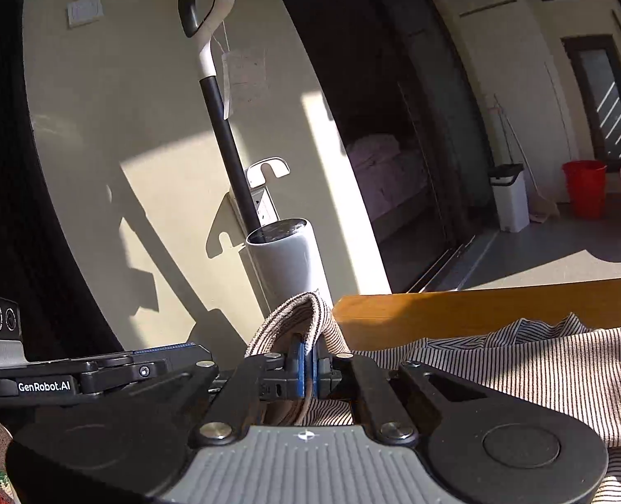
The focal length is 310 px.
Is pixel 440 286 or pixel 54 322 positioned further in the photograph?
pixel 440 286

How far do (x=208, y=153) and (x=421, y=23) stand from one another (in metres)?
1.97

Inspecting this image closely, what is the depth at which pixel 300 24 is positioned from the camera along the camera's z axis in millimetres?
1383

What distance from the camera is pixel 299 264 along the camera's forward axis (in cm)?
44.9

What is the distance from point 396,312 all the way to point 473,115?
2.05 metres

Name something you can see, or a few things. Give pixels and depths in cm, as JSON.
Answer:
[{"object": "wooden table", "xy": [468, 308], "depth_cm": 35.4}]

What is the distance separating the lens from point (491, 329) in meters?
0.30

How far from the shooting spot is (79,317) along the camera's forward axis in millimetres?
454

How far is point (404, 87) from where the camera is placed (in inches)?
52.25

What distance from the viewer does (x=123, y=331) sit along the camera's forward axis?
50.8cm

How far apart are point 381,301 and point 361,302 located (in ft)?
0.12

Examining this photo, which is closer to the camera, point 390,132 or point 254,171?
point 254,171

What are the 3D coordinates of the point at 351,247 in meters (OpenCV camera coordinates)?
(0.116, -0.014, 0.872)

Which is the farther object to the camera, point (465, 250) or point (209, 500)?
point (465, 250)

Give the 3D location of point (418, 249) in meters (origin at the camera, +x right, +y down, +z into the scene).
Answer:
(0.643, -0.017, 1.750)

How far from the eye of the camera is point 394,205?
2028mm

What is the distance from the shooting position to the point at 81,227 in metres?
0.46

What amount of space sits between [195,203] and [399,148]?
71.16 inches
